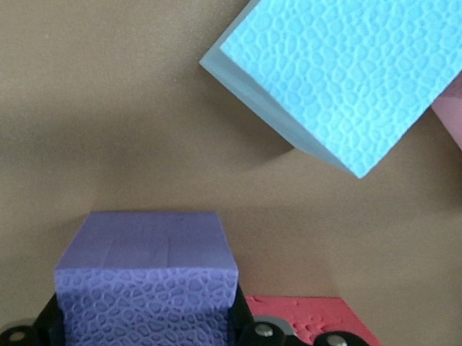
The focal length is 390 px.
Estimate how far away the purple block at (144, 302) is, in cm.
12.7
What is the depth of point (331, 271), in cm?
18.6
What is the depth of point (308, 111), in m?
0.113
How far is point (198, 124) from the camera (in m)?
0.173
